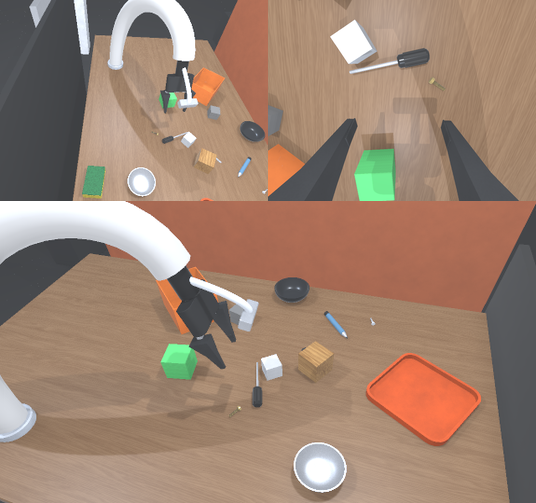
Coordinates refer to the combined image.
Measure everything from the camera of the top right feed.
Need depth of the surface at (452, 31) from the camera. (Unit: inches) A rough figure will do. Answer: 8 inches
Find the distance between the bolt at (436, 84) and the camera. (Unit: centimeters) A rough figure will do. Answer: 22 centimeters
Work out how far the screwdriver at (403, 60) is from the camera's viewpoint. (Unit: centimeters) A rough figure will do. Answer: 19 centimeters
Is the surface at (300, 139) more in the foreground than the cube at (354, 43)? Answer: nope
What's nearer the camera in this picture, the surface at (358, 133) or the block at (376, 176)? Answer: the block at (376, 176)
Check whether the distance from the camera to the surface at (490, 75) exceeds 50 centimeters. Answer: nope
